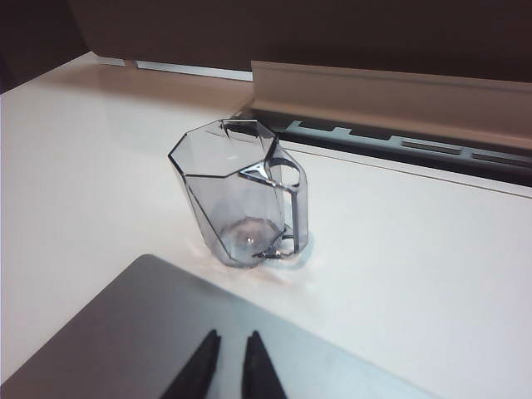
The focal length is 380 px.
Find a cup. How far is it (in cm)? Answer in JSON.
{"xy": [241, 194], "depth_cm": 25.8}
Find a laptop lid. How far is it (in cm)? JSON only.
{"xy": [167, 332], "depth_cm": 25.6}
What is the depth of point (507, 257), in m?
0.289
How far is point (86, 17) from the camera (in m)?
0.712
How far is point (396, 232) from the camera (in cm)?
32.4
